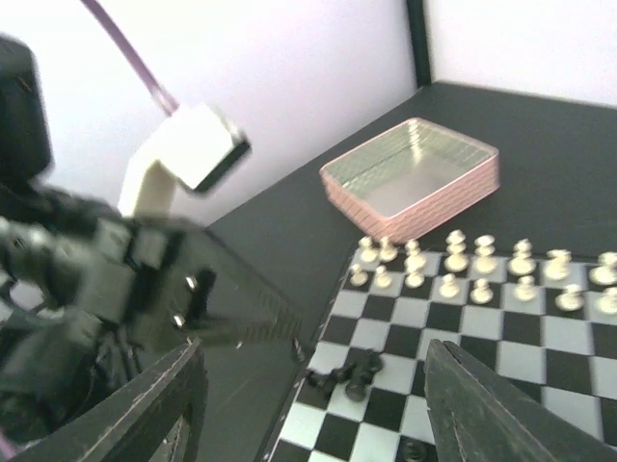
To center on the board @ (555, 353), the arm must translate right.
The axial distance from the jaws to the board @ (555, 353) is 15.4 cm.
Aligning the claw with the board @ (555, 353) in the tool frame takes 19.2 cm right and 14.3 cm down.
